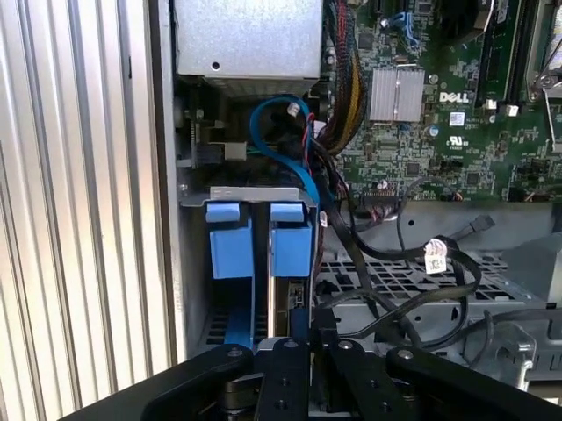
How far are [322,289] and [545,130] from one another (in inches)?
9.79

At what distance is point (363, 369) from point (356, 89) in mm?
172

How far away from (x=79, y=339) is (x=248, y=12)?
36.4cm

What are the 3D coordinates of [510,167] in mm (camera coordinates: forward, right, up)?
(317, 211, 44)

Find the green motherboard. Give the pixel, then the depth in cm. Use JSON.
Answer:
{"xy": [448, 97], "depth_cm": 29.8}

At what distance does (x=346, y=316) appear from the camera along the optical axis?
10.00 inches

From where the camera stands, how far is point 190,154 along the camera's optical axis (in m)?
0.18

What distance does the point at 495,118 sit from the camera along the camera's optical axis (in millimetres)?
305

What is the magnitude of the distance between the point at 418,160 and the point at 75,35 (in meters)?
0.32

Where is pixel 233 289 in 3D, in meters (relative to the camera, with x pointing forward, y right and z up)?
(0.315, -0.044, -0.068)

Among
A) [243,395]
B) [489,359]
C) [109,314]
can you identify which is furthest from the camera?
[109,314]

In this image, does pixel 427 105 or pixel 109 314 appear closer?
pixel 427 105

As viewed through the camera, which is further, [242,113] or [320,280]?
[320,280]

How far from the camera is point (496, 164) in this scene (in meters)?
0.32

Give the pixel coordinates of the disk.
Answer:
(285,307)

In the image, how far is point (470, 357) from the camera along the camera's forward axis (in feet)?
0.85

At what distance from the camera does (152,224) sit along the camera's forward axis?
338 millimetres

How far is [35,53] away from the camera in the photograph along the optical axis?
29.7 cm

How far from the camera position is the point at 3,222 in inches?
12.90
